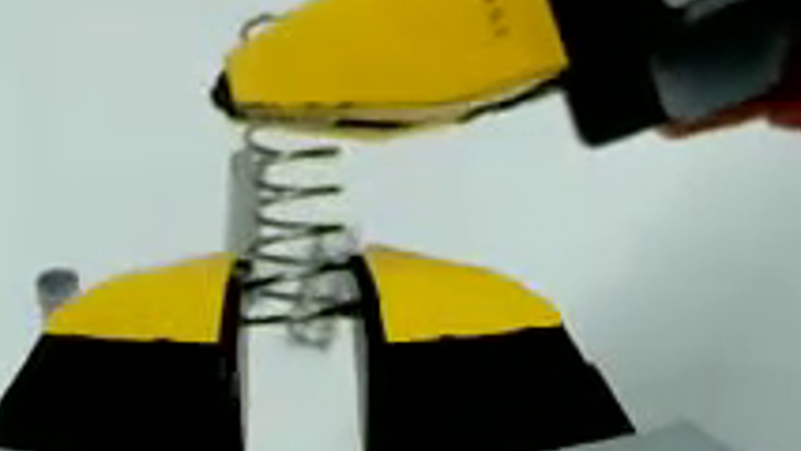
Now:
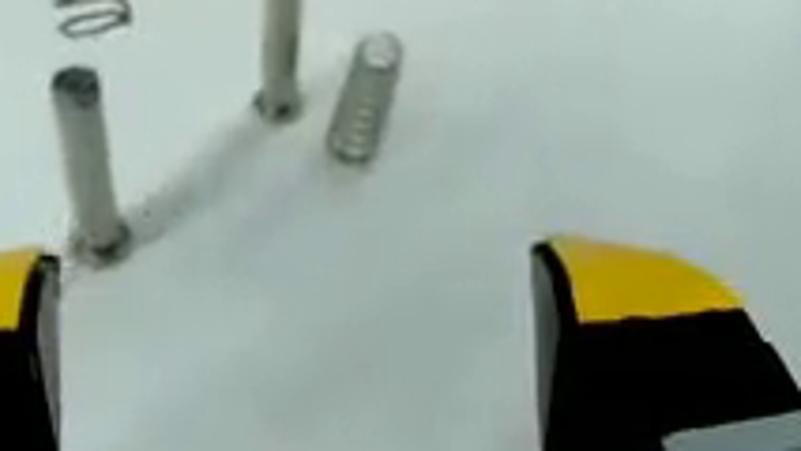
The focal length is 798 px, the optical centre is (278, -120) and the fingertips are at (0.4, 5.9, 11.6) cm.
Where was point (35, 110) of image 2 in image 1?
[23, 307]
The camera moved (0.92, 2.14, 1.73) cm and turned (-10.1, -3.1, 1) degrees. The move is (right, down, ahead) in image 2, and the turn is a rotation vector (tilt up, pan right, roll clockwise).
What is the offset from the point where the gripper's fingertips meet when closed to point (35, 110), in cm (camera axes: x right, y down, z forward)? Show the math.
Same point in image 1: (23, 307)
Lens distortion: too large to triangulate
Estimated depth ≈ 24.2 cm
Right of the camera ≈ -7.9 cm
Down from the camera ≈ 7.4 cm
Offset = (right, down, depth) − fingertips = (-7.9, 7.4, 24.2) − (0.4, 5.9, 11.6) = (-8.3, 1.5, 12.6) cm
Between the fingers? no
